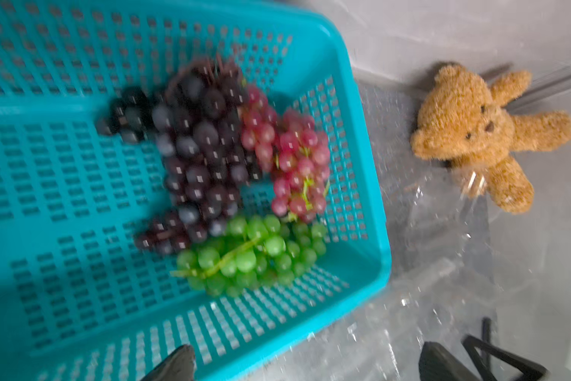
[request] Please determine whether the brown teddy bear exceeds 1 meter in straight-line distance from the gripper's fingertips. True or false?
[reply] false
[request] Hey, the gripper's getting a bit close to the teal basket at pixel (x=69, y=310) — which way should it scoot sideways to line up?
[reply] left
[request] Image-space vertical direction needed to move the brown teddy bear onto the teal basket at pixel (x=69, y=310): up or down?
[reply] down
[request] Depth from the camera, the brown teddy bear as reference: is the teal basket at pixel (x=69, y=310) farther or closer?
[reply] closer
